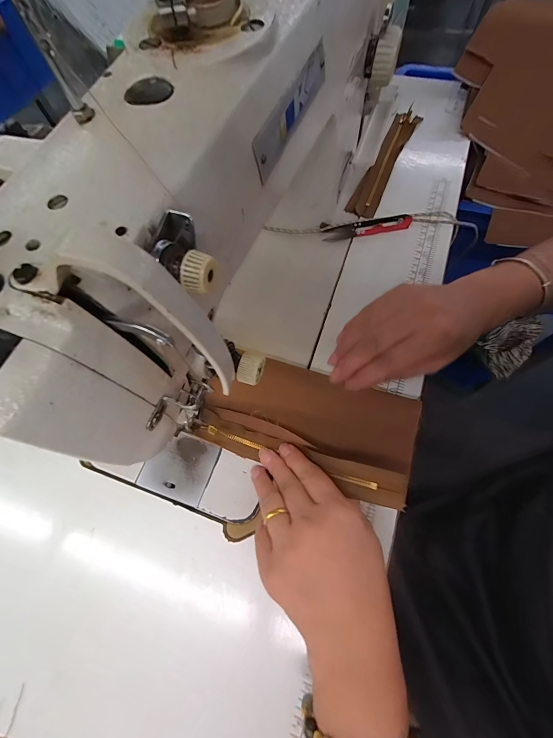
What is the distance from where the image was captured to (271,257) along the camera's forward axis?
382 mm

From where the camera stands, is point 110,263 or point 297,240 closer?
point 110,263

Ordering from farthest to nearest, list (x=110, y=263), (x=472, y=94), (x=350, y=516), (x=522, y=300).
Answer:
(x=472, y=94) > (x=522, y=300) > (x=350, y=516) > (x=110, y=263)

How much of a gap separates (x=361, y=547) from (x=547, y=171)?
55.0 cm

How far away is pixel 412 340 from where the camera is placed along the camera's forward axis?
0.790ft

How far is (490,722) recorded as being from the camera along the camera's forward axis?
30.6 centimetres

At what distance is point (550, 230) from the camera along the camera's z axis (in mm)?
461

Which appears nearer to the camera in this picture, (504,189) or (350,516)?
(350,516)

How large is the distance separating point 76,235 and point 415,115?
0.539m

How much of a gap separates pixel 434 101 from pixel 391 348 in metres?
0.449

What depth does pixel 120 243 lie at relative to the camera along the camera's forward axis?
4.38 inches

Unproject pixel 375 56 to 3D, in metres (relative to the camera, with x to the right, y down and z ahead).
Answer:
(0.090, -0.282, 0.285)

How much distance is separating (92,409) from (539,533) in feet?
1.223

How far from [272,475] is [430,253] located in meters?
0.308

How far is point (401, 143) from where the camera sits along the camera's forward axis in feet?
1.411

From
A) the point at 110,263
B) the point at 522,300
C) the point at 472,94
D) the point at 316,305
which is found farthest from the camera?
the point at 472,94

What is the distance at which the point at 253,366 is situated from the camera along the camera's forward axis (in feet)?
0.623

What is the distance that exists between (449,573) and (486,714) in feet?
0.383

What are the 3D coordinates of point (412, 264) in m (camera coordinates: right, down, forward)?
(0.158, -0.121, 0.366)

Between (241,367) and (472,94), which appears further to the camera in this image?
(472,94)

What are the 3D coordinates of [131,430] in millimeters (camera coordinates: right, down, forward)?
(-67, 28, 145)

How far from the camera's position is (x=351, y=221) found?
1.269 ft

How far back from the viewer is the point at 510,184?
1.468 feet
